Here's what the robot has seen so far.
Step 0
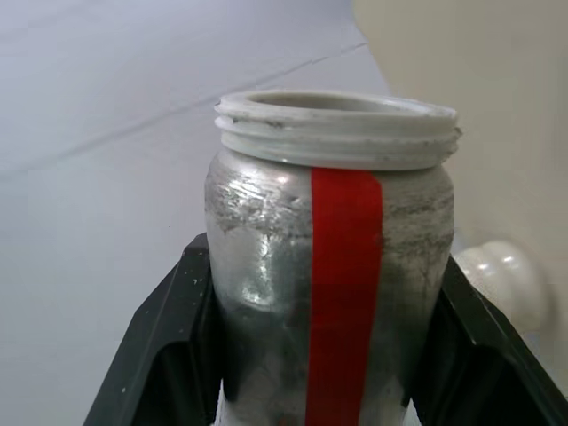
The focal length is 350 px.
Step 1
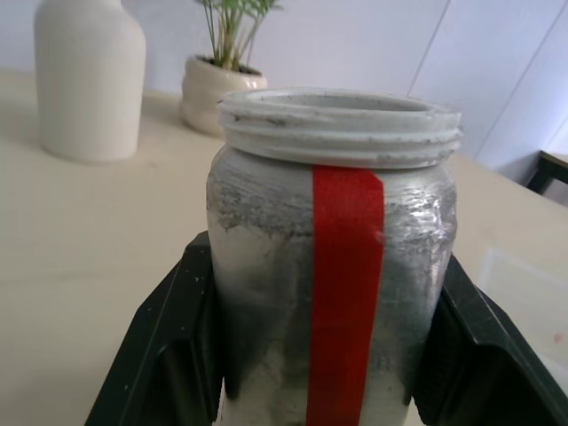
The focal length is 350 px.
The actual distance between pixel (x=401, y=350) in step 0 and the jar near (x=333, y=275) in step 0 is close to 2.1 cm.
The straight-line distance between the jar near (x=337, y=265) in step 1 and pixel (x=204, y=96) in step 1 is 39.3 cm.
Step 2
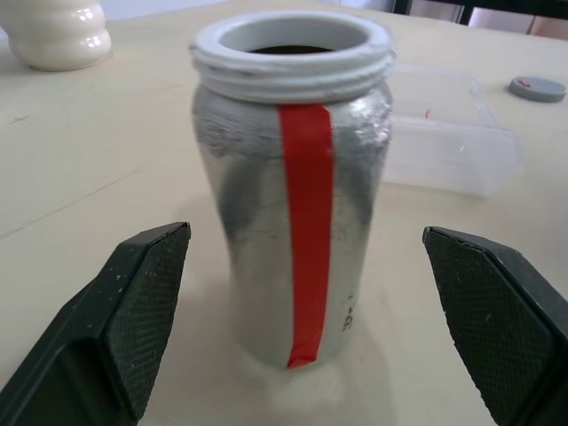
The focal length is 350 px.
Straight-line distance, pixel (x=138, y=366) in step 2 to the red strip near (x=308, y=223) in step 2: 4.6 cm.
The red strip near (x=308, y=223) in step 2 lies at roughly 8.3 cm from the camera.
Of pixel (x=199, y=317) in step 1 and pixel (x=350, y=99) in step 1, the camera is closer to pixel (x=199, y=317) in step 1.
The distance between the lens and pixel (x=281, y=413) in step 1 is 6.6 cm.
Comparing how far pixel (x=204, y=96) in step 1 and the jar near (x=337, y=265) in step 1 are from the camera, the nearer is the jar near (x=337, y=265) in step 1.
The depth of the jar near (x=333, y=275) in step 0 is 5.4 cm.
